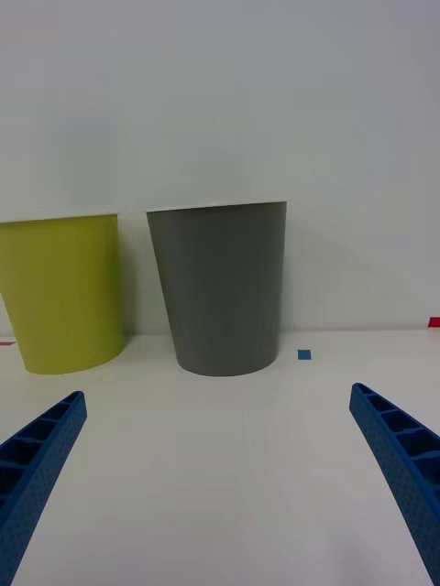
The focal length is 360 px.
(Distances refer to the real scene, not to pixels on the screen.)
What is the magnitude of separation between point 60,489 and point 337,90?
2.035 feet

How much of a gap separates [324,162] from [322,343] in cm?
29.3

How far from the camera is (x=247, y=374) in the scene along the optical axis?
1.631 ft

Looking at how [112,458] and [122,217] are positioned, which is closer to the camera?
[112,458]

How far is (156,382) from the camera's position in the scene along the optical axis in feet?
1.610

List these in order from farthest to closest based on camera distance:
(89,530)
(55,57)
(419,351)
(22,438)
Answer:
(55,57) > (419,351) > (89,530) > (22,438)

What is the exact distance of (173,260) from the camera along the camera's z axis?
459 mm

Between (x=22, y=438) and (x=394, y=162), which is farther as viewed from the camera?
(x=394, y=162)

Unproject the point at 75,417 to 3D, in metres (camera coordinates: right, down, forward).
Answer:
(-0.062, 0.054, 0.155)

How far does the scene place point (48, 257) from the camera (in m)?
0.478

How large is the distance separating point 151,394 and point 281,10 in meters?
0.576

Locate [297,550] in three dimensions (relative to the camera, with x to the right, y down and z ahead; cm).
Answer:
(5.2, 17.0, 23.5)

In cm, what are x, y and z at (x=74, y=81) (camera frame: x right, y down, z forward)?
(-23.6, -35.0, 58.4)

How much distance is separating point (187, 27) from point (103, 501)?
0.631m

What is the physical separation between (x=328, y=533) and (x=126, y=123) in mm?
614

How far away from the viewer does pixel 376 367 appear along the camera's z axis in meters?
0.488

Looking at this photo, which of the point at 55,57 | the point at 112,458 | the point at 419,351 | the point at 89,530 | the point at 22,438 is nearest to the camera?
the point at 22,438

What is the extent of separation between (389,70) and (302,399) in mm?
492

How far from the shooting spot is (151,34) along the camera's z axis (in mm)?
551

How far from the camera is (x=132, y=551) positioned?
0.243 metres

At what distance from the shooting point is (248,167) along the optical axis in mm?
592

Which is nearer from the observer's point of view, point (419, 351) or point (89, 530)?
point (89, 530)

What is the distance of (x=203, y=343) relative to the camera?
484 millimetres
